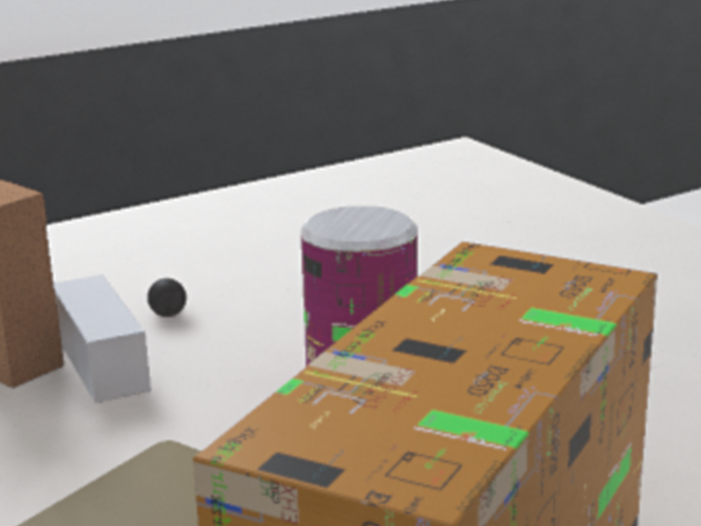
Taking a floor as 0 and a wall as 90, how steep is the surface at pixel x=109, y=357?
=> 90°.
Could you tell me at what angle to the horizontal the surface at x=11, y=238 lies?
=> 90°.
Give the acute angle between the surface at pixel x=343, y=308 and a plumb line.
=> 0°.
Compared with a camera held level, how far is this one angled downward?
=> 22°.
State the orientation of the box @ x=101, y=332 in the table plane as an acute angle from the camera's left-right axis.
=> 66°.
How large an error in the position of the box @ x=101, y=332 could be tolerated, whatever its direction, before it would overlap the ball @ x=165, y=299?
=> 3.0 cm.
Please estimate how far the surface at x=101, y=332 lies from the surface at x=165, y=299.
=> 11.2 cm.
